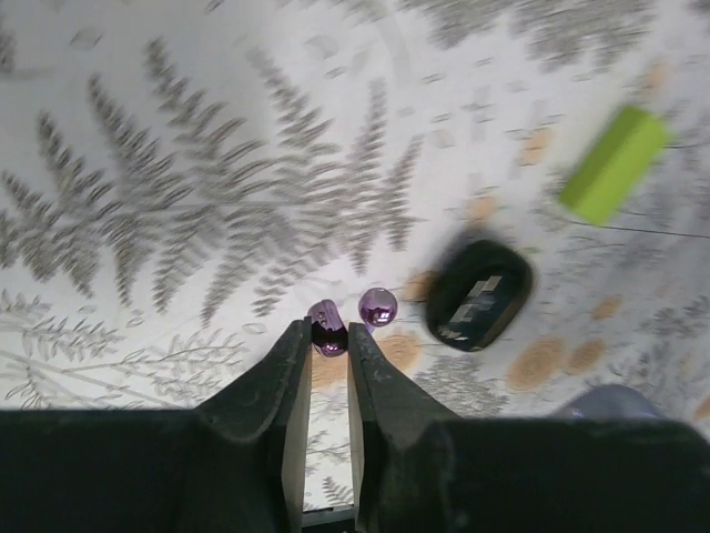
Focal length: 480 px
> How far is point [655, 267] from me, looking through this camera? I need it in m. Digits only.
0.288
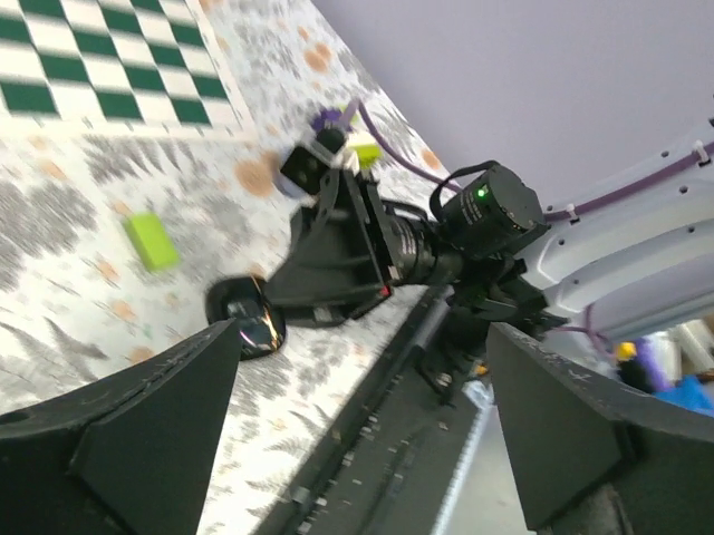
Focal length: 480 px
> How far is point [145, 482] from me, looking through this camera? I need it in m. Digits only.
0.090
